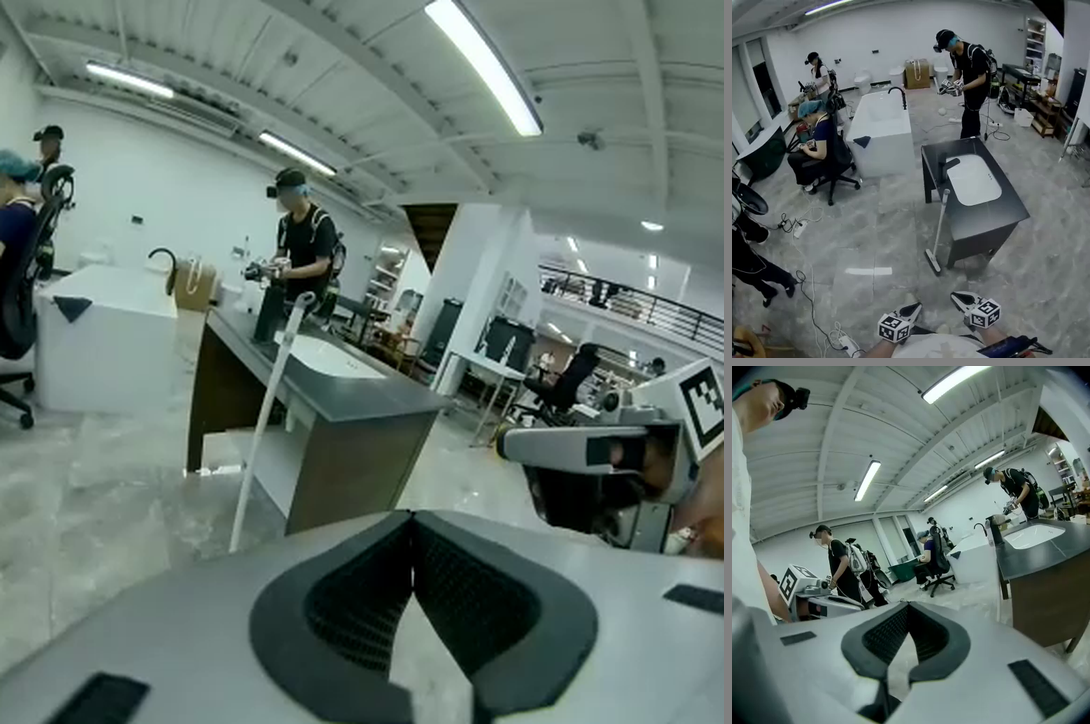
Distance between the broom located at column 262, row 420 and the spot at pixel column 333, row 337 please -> Roughly 0.7 m.
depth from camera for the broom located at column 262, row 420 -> Roughly 0.6 m.
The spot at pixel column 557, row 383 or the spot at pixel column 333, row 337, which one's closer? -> The spot at pixel column 333, row 337.
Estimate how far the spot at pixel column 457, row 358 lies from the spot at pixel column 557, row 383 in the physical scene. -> Roughly 1.1 m.
